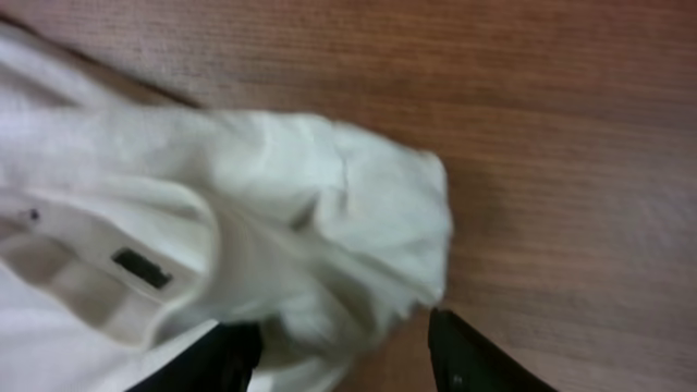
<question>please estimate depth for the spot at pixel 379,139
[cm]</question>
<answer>10.0 centimeters.</answer>
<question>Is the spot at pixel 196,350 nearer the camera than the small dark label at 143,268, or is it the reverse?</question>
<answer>The spot at pixel 196,350.</answer>
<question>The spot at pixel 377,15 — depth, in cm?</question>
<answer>10.3 centimeters.</answer>
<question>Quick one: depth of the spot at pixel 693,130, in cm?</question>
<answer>9.6 centimeters.</answer>
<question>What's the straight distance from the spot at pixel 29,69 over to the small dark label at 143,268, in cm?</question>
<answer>7.1 centimeters.</answer>
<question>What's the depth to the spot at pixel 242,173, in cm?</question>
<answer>10.4 centimeters.</answer>
